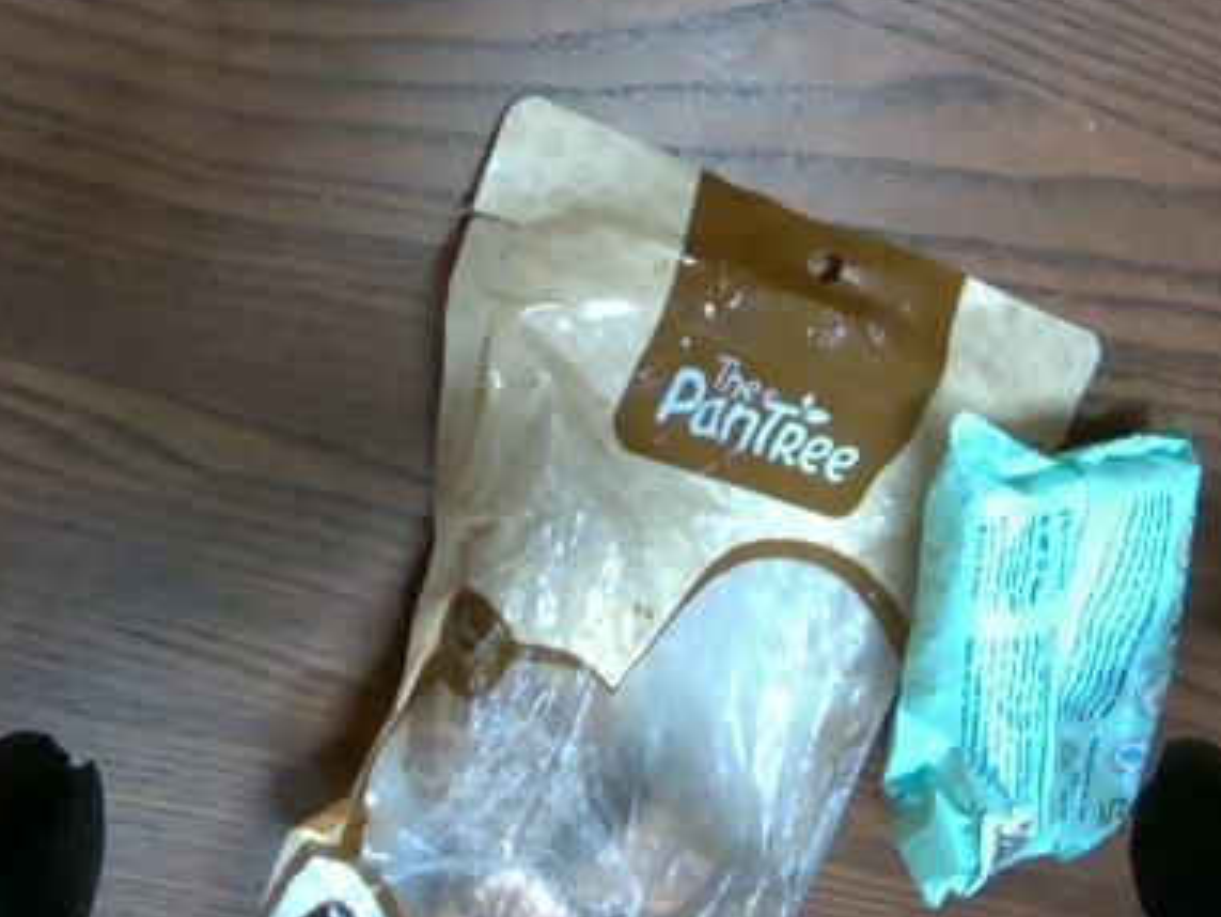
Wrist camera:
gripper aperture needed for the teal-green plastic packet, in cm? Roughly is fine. 6
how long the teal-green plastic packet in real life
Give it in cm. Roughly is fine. 9
